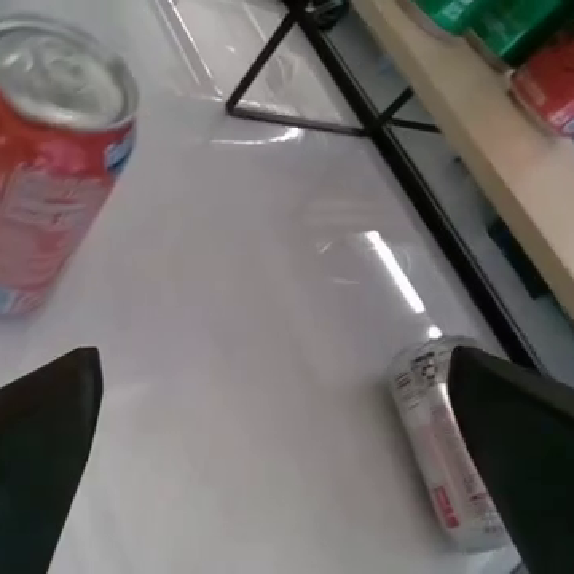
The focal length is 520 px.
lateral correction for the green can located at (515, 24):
right
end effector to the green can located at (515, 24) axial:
34 centimetres
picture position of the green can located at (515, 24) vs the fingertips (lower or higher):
higher
